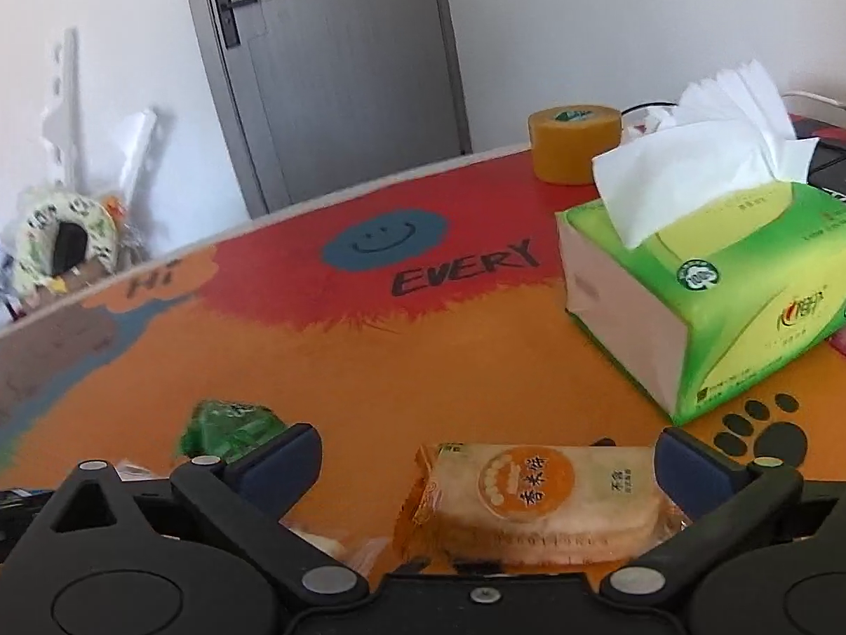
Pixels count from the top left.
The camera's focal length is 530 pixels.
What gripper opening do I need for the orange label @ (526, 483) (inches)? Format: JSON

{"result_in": 1.2}

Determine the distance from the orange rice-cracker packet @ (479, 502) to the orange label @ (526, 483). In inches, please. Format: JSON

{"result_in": 0.6}

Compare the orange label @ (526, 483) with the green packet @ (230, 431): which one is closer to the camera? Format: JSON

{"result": "orange label"}

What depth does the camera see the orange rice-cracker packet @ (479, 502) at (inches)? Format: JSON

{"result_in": 6.2}

